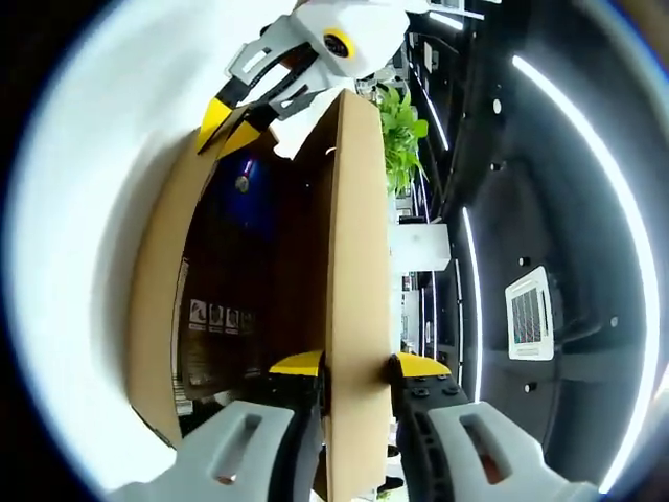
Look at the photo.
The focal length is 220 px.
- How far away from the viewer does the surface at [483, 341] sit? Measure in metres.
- Approximately 3.02 m
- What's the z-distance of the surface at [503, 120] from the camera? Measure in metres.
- Approximately 2.13 m
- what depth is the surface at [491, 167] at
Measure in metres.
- Approximately 2.75 m
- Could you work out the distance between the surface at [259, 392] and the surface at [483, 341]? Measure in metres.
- Approximately 3.98 m
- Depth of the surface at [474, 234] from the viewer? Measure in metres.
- Approximately 3.58 m
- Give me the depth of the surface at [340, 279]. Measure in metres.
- Approximately 0.11 m
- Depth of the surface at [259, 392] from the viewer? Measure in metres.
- Approximately 0.06 m
